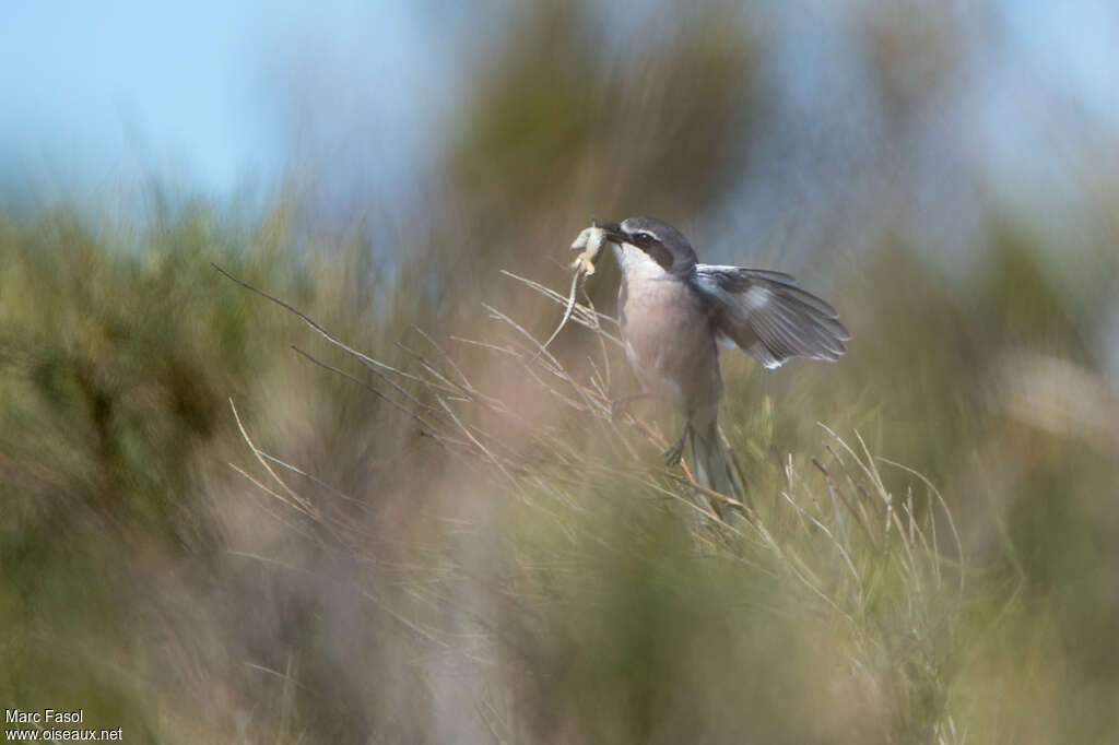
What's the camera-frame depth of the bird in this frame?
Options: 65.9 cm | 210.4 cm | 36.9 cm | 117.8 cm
117.8 cm

